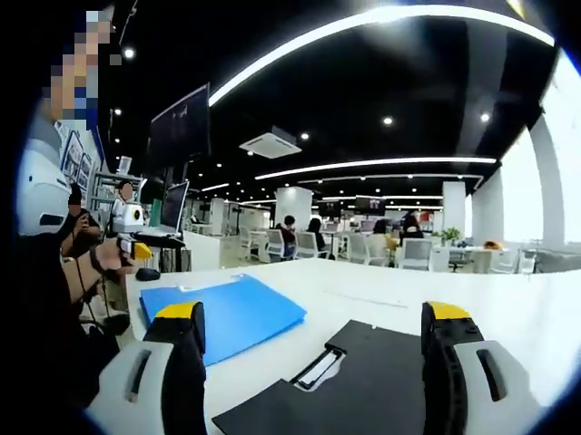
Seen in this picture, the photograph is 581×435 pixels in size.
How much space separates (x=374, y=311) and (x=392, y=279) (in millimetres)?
385

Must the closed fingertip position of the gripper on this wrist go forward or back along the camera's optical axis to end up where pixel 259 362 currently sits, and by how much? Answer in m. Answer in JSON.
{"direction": "forward", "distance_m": 0.103}

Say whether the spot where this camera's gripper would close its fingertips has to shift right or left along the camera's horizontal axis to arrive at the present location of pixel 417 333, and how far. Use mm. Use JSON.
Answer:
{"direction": "right", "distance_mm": 220}

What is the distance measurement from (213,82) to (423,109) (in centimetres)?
326.0

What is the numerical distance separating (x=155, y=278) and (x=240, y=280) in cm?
32.9

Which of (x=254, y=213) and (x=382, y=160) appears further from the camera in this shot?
(x=254, y=213)

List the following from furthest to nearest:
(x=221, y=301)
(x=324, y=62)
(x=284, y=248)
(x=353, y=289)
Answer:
(x=284, y=248) > (x=324, y=62) > (x=353, y=289) > (x=221, y=301)

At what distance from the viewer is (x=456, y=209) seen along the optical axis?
4.983 meters

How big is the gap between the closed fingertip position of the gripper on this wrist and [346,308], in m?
0.409

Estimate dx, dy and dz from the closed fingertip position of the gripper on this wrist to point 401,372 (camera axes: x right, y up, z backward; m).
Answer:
(0.118, -0.162, -0.055)

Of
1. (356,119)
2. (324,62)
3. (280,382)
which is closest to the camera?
(280,382)

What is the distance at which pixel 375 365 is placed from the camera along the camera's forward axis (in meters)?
0.208

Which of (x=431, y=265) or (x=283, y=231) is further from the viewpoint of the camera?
(x=283, y=231)

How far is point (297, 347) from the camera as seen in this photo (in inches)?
11.41

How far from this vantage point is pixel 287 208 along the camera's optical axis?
18.900 ft

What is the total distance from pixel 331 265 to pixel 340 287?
17.56 inches

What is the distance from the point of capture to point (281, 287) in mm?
638

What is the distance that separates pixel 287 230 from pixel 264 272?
9.827 feet

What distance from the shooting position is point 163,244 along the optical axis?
1.244 feet

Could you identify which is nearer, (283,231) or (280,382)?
(280,382)

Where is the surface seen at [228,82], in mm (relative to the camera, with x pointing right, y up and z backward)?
(-957, 1617, -1659)

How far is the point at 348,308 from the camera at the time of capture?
1.579 feet

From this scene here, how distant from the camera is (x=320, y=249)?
3427mm

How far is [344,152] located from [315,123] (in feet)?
4.549

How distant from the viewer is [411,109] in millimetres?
2457

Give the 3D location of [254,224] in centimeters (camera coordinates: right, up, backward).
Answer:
(-172.8, -13.6, -581.3)

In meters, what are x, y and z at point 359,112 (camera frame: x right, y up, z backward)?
(0.849, 1.831, -2.828)
